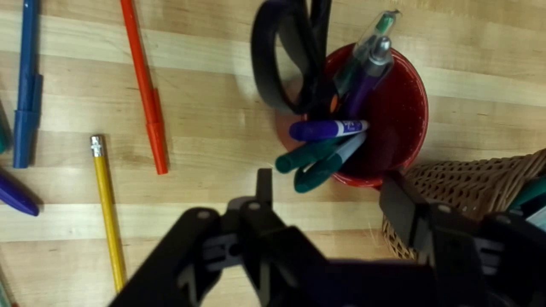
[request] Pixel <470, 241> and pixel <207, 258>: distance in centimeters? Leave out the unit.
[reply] 8.5
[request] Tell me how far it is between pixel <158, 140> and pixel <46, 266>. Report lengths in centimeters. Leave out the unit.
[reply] 12.1
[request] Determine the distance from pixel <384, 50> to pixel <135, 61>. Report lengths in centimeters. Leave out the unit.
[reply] 17.2
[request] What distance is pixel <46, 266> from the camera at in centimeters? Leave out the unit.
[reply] 22.7
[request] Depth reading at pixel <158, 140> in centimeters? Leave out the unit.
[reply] 23.3
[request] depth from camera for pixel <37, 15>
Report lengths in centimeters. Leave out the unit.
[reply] 21.0
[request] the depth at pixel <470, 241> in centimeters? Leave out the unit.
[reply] 9.6
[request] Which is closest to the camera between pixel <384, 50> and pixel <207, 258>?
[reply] pixel <207, 258>
